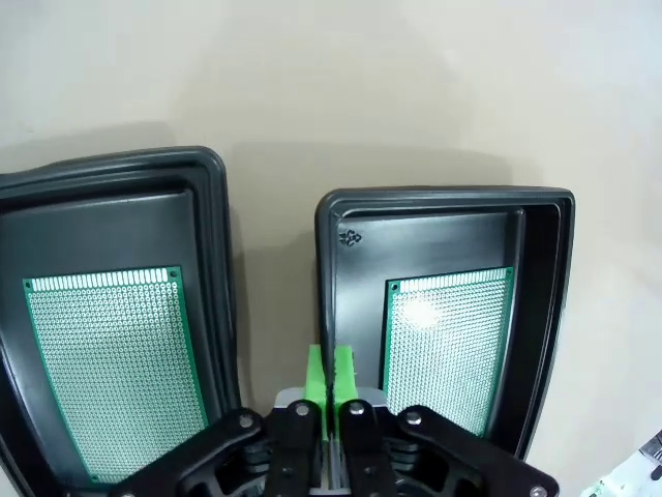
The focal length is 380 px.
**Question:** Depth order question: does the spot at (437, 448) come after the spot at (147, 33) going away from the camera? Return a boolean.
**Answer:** False

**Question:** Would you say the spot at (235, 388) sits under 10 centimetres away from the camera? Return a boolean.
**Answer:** False

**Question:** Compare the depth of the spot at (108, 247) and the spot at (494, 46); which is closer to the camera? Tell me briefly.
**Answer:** the spot at (108, 247)

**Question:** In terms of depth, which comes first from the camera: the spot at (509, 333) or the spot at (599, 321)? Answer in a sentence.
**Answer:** The spot at (509, 333) is closest.

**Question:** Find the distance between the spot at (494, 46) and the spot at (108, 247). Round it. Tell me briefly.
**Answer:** approx 22 centimetres

